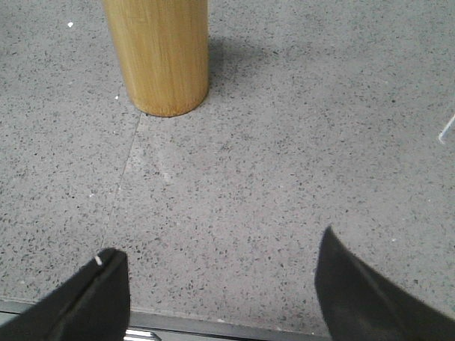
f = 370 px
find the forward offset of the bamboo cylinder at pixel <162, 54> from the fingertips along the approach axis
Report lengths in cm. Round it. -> 20 cm
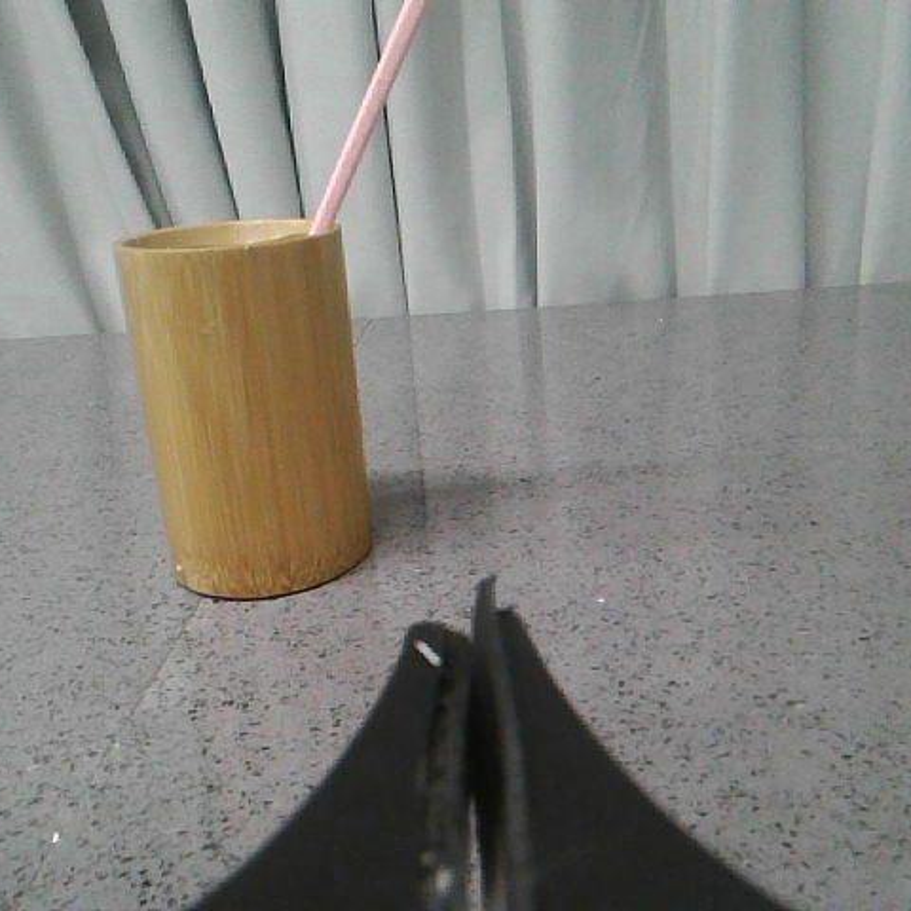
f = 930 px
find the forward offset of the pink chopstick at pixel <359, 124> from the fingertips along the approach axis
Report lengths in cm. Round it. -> 25 cm
